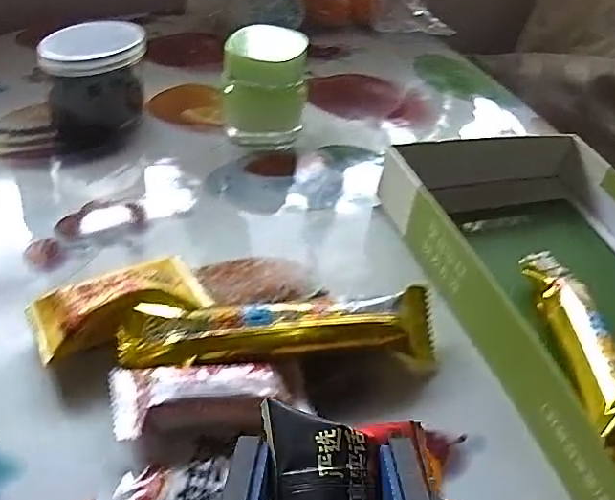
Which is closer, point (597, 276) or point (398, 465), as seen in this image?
point (398, 465)

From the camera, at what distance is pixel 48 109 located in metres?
0.39

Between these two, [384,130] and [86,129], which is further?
[384,130]

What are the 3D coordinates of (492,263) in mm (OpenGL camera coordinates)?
(98, -6, -301)

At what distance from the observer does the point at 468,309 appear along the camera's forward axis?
0.26 meters

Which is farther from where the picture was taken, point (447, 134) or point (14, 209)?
point (447, 134)

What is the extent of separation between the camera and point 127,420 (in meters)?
0.20

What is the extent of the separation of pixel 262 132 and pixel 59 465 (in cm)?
23.5

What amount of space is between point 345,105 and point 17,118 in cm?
23.8

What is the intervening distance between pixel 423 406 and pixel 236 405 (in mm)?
79

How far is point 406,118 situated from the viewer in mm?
420

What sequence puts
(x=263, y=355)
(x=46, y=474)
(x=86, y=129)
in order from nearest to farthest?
(x=46, y=474) → (x=263, y=355) → (x=86, y=129)

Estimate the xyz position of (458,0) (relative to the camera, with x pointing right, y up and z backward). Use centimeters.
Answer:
(19.4, 32.9, -70.3)

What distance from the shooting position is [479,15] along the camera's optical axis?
0.72 metres

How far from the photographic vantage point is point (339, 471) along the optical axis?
0.10 meters

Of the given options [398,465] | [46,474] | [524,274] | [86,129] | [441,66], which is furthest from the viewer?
[441,66]

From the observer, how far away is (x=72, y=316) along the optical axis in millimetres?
225

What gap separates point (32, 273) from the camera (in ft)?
0.87

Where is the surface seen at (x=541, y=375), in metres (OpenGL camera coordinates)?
(0.093, -0.049, -0.217)

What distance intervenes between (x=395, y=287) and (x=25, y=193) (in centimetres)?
21.4

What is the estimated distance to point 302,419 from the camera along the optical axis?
11.4 centimetres

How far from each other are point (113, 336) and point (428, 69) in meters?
0.37

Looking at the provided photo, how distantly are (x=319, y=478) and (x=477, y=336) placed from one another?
0.17m
